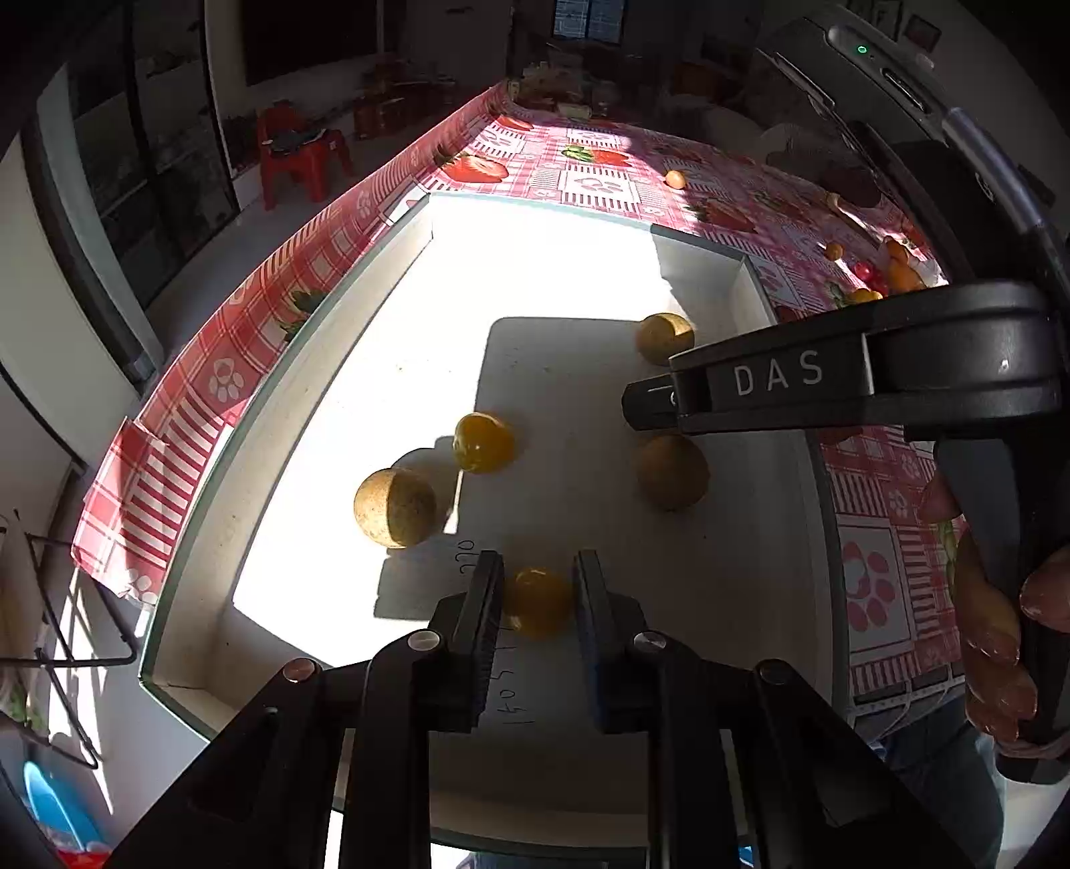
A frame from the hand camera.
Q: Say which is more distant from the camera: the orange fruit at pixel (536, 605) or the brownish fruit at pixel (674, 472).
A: the brownish fruit
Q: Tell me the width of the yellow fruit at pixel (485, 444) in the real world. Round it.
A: 2 centimetres
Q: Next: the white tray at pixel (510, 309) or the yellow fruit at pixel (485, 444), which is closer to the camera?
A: the yellow fruit
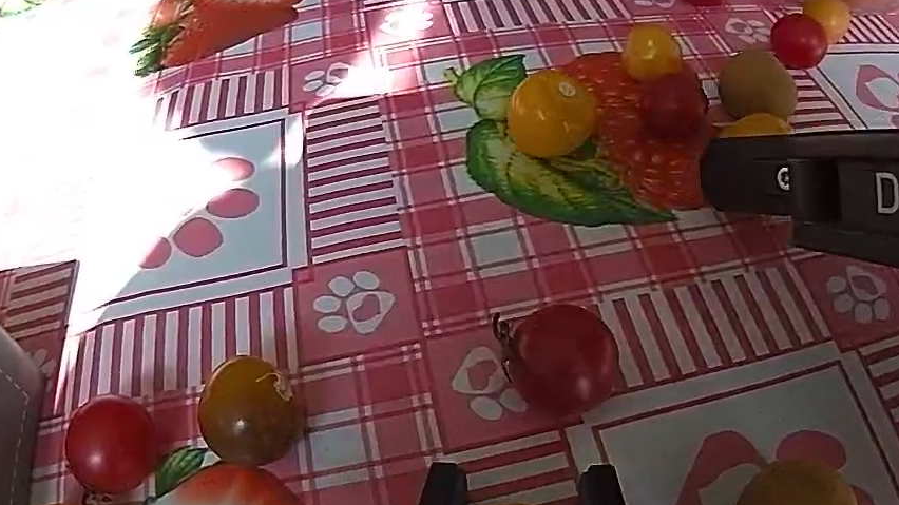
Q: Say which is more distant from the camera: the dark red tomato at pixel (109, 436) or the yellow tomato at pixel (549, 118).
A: the yellow tomato
